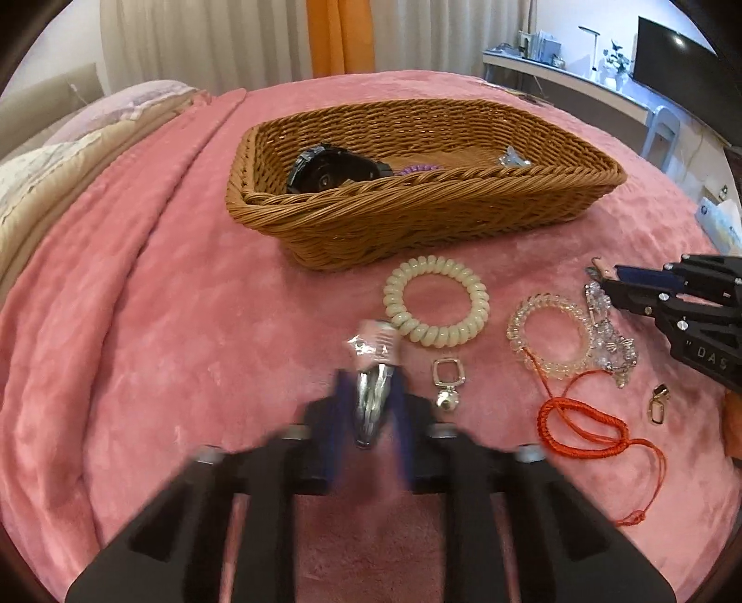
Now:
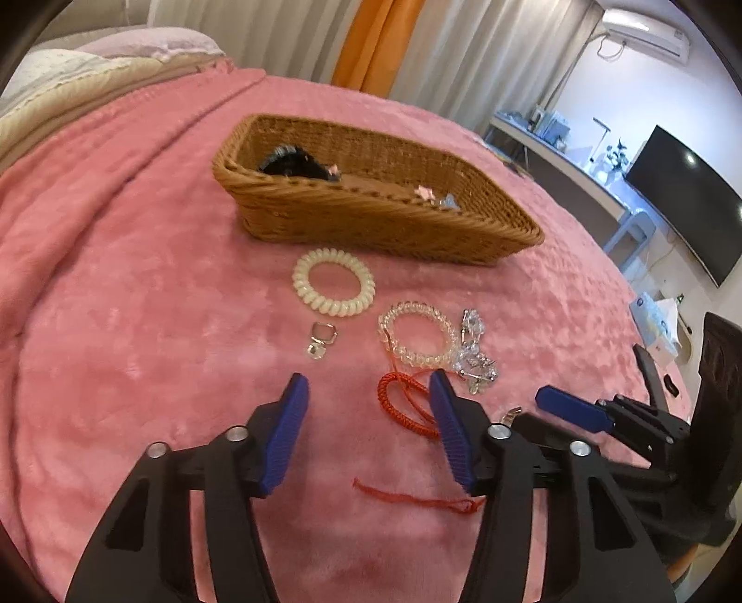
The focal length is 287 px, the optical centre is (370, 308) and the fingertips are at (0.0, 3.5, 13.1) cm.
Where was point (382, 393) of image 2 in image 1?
[543, 431]
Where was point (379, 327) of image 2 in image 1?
[512, 343]
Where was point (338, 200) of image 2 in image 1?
[413, 198]
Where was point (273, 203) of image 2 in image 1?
[331, 228]
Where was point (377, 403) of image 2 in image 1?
[540, 443]
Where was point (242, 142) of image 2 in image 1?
[253, 161]
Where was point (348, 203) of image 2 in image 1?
[426, 198]
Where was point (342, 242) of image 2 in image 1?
[425, 243]
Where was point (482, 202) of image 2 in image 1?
[541, 147]
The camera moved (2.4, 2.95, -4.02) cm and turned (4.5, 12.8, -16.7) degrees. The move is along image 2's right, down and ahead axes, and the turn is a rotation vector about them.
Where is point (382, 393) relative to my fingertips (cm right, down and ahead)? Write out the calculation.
Same point in image 1: (543, 431)
Lens distortion: too large to triangulate
Depth by eye ≈ 13.9 cm
Right of the camera ≈ 0.6 cm
Down from the camera ≈ 4.3 cm
Offset = (right, down, depth) − fingertips = (0.6, 4.3, 13.9) − (0.0, 3.5, 13.1) = (0.6, 0.8, 0.8) cm
Between the fingers? maybe
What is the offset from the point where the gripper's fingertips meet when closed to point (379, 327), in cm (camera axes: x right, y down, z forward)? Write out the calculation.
Same point in image 1: (512, 343)
Lens distortion: too large to triangulate
Depth by eye ≈ 17.4 cm
Right of the camera = (x − centre x) × depth ÷ focal length = (379 − 370) × 17.4 ÷ 287 = 0.5 cm
Down from the camera = (y − centre y) × depth ÷ focal length = (327 − 308) × 17.4 ÷ 287 = 1.2 cm
Offset = (right, down, depth) − fingertips = (0.5, 1.2, 17.4) − (0.0, 3.5, 13.1) = (0.5, -2.3, 4.3) cm
Between the fingers? no
